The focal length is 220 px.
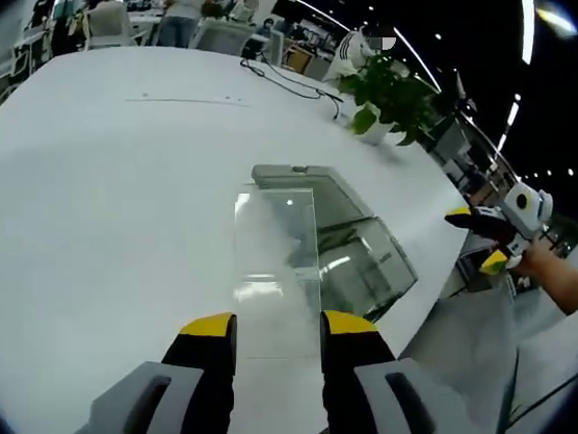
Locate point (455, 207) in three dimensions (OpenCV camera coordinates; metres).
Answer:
(0.916, -0.051, 0.945)

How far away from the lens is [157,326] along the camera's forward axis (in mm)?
144

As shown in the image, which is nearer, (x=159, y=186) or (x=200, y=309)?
(x=200, y=309)

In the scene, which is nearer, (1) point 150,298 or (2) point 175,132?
(1) point 150,298

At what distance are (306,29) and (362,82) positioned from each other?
4.974 meters

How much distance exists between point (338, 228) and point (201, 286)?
175 millimetres

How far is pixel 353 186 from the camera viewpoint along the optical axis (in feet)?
1.455

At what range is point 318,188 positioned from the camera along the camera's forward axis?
0.338m

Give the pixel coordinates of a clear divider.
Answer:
(273, 244)

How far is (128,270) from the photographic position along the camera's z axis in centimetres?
15.8

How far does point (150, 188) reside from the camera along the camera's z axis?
22.1 centimetres

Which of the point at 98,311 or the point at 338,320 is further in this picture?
the point at 98,311

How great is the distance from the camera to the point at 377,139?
2.305ft

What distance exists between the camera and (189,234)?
0.214 metres

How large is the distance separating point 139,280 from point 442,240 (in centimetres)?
70.7

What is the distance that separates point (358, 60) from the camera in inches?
41.85

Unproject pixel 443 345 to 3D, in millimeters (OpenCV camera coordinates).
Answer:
(243, 195, 232)

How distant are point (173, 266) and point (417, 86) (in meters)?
0.786
